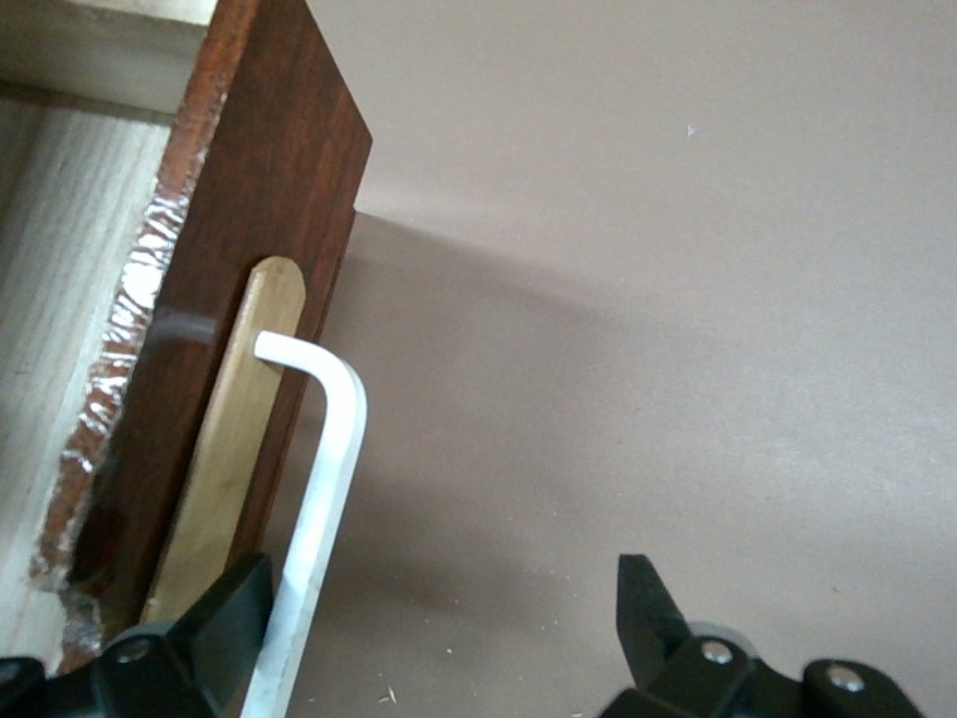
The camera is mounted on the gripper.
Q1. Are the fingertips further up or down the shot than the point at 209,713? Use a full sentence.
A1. The fingertips are further up in the shot.

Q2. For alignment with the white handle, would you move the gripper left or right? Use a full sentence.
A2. From the hand's current position, the white handle is to the left.

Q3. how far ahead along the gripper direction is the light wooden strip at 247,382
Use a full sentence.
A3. The approach-axis offset between the TCP and the light wooden strip at 247,382 is 0.007 m.

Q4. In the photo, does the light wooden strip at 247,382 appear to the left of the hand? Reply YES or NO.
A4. YES

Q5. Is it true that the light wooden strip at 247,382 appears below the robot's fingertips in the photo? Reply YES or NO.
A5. NO.

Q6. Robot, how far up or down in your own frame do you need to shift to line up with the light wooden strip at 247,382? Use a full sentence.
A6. Measured in the wrist cam image, the light wooden strip at 247,382's vertical distance from the end effector's aim line is 0.057 m up.

